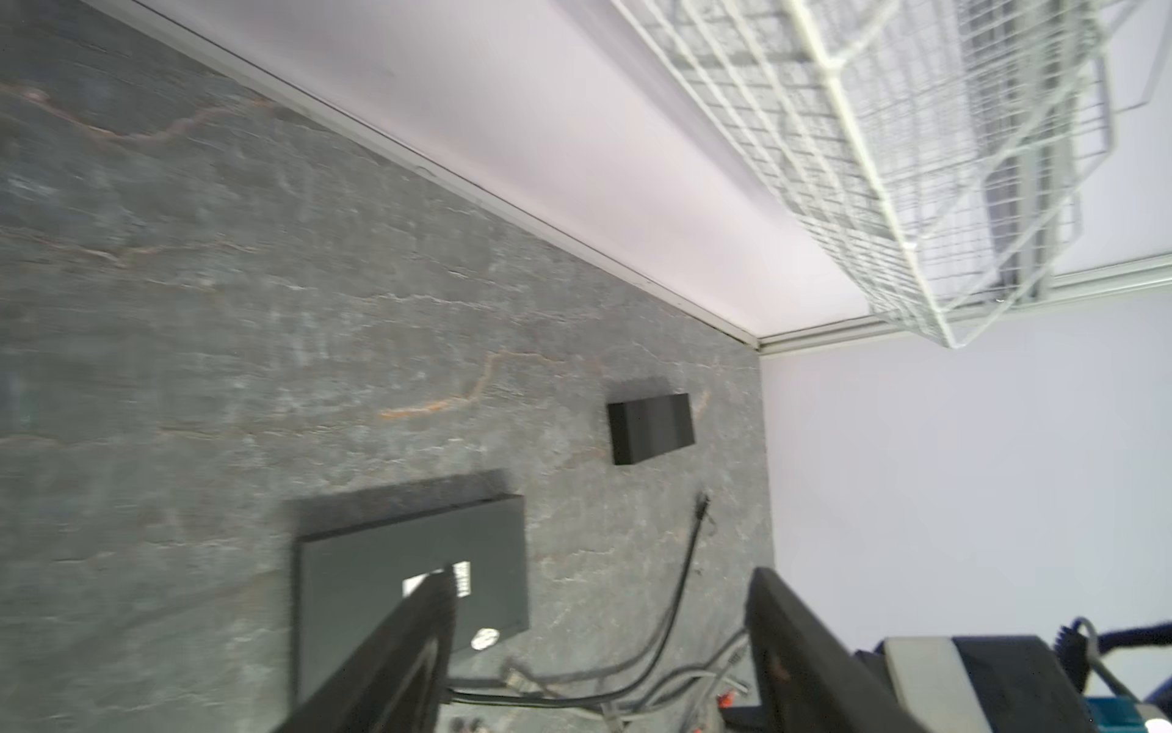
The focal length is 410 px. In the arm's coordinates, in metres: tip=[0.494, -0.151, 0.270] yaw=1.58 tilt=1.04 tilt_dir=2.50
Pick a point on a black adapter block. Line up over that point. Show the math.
Black adapter block: at (651, 428)
Going straight down, the gripper lands at: (306, 533)
Offset right in the image ≈ 0.327 m
Offset up in the image ≈ 0.088 m
Image right, in the arm's axes = (cos(yaw), sin(yaw)) = (cos(1.58), sin(1.58)) = (-0.009, 1.000)
Image up, in the arm's axes = (-sin(yaw), cos(yaw)) = (-1.000, -0.009)
Move = offset right · image right + offset up · image up = 0.327 · (-0.009, 1.000) + 0.088 · (-1.000, -0.009) = (-0.091, 0.326) m
Target = tip + move = (0.494, -0.151) + (-0.091, 0.326) = (0.403, 0.175) m
Distance to move = √((-0.091)² + 0.326²) = 0.338 m
Lined up to begin with (within 0.02 m)? 0.338 ≥ 0.02, so no
